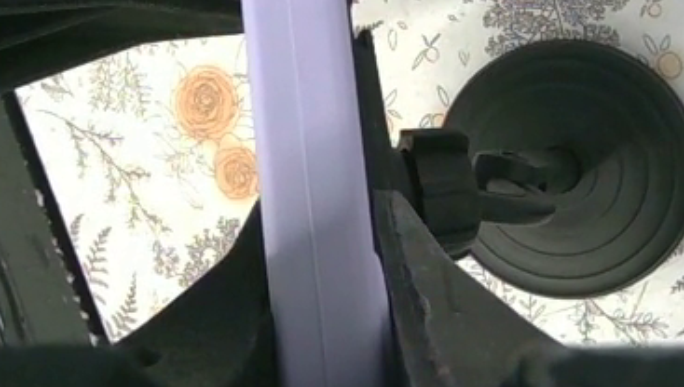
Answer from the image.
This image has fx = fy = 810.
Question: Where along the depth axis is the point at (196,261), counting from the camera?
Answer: 43.3 cm

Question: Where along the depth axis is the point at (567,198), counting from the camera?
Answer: 35.3 cm

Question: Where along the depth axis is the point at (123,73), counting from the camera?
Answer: 44.2 cm

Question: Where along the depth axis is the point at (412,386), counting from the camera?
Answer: 6.8 cm

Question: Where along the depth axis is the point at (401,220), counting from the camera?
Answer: 12.3 cm

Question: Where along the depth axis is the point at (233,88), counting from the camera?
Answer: 41.7 cm

